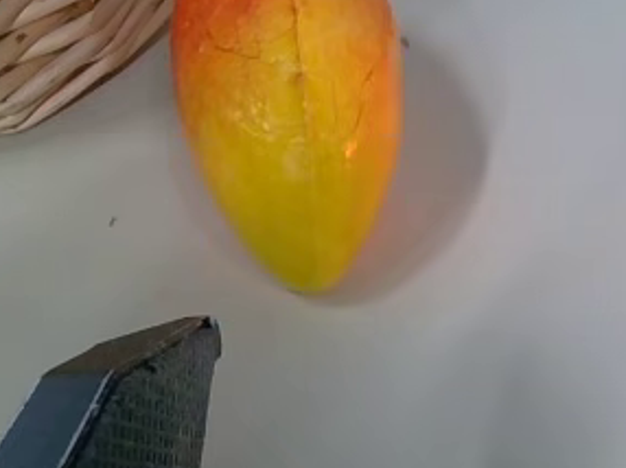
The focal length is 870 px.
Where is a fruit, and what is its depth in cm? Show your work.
Location: (285, 44)
Opposite edges: (176, 83), (399, 83)
Apparent span = 399 − 176 = 223 px
Real span ≈ 4.8 cm
Depth = focal length × real span ÷ apparent span = 870 × 4.8 ÷ 223 = 18.7 cm
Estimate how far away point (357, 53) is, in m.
0.18
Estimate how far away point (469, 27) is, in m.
0.28
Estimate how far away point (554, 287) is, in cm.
20.4
